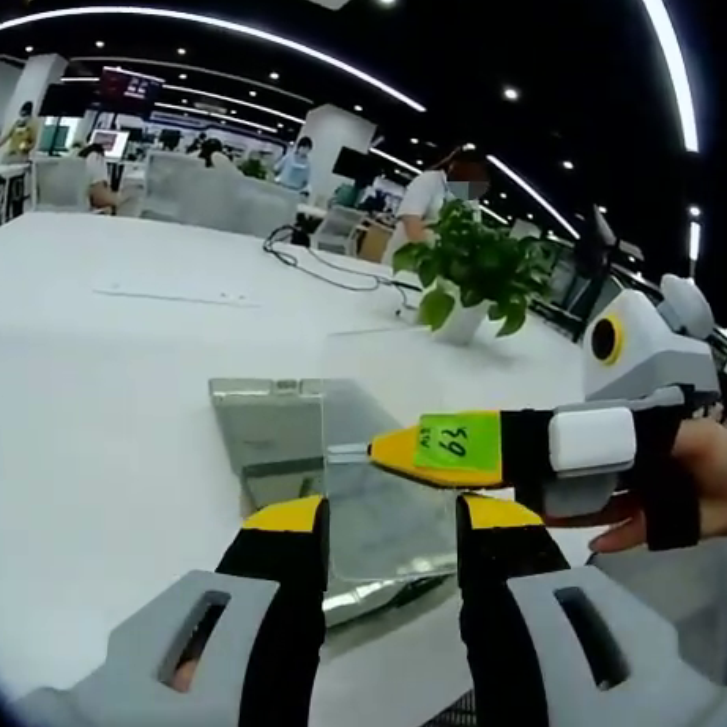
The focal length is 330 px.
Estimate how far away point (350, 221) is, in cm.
295.5
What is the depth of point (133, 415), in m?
0.225
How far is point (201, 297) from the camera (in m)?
0.477
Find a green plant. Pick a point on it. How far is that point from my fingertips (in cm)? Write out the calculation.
Where the fingertips would meet: pixel (398, 507), depth: about 11.6 cm
Green plant: pixel (502, 270), depth: about 64.2 cm
Ahead = object depth - fingertip depth = 64.2 - 11.6 = 52.6 cm
Right of the fingertips: about 22.9 cm
Down from the fingertips: about -22.7 cm
Straight-line distance = sqrt(ahead^2 + right^2 + down^2) = sqrt(52.6^2 + 22.9^2 + (-22.7)^2) = 61.7 cm
